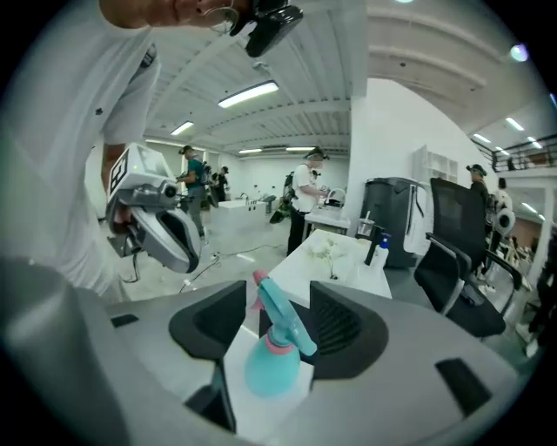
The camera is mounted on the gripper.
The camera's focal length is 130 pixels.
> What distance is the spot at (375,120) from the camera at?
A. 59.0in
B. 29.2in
A
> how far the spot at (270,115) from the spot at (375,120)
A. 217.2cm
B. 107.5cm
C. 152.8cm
A
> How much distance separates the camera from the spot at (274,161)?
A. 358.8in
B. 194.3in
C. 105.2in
B
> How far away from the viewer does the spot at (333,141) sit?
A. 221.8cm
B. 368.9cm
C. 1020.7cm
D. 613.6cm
B
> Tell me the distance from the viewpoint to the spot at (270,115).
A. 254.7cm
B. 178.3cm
A
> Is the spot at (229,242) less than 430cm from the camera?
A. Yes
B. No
A
